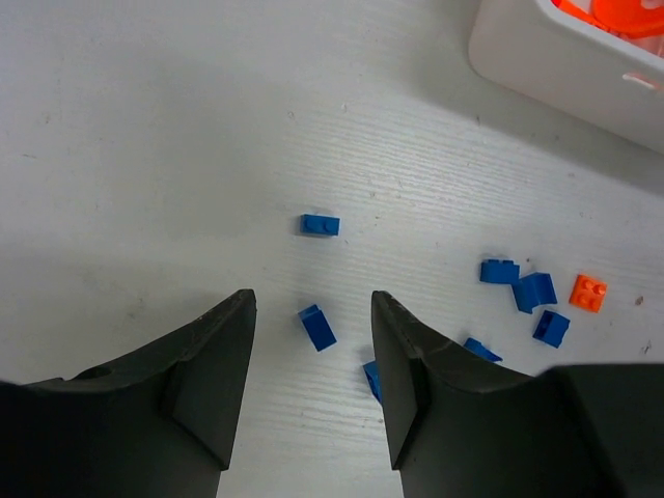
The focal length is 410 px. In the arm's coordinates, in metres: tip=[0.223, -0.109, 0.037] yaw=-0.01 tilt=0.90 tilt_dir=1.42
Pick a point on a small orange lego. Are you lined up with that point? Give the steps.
Small orange lego: pixel (588, 293)
Spot straight below the gripper: (308, 290)
Error right in the image ≈ 0.145 m
Error up in the image ≈ -0.006 m
Image right, in the arm's axes = (cos(yaw), sin(yaw)) = (cos(-0.01), sin(-0.01)) = (1.000, -0.010)
Image up, in the arm's axes = (-sin(yaw), cos(yaw)) = (0.010, 1.000)
Move = error right × image right + error up × image up = 0.145 × (1.000, -0.010) + (-0.006) × (0.010, 1.000) = (0.145, -0.007) m
Target = tip + move = (0.223, -0.109) + (0.145, -0.007) = (0.368, -0.116) m
Distance to move = √(0.145² + (-0.007)²) = 0.145 m
Lined up (within 0.02 m)? 0.145 ≥ 0.02, so no
